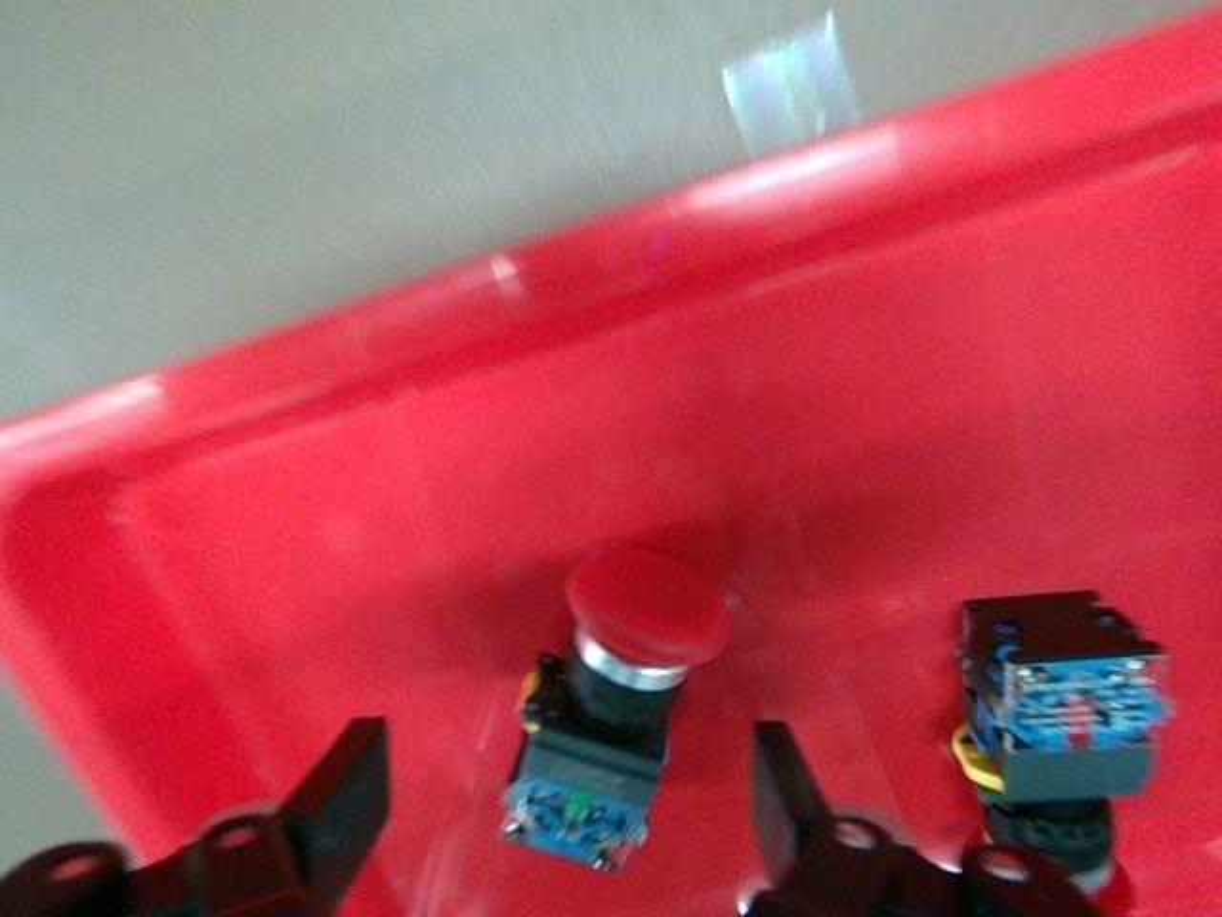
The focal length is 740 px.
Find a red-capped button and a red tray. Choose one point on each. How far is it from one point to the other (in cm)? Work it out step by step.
Red-capped button: at (642, 602), depth ≈ 16.4 cm
Red tray: at (888, 373), depth ≈ 16.5 cm
Difference across the image ≈ 7.5 cm
Depth difference = 16.5 - 16.4 = 0.1 cm
Total distance = √(difference across the image² + depth difference²) = √(7.5² + 0.1²) = 7.5 cm
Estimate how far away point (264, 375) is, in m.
0.148
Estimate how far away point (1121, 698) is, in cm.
16.0
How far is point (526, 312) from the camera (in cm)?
14.3
